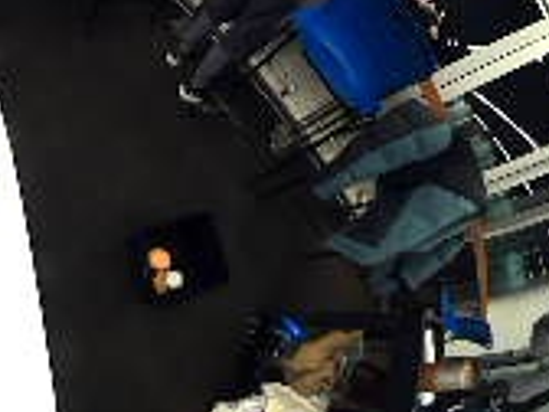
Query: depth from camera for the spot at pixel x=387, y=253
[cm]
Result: roughly 90.6 centimetres
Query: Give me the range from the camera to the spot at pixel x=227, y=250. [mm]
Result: roughly 1225 millimetres
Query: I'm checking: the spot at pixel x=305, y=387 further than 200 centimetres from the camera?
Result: nope
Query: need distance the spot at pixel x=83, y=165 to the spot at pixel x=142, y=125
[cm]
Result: roughly 37.5 centimetres
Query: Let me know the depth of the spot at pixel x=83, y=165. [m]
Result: roughly 0.812 metres
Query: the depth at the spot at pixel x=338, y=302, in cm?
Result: roughly 182.6 centimetres
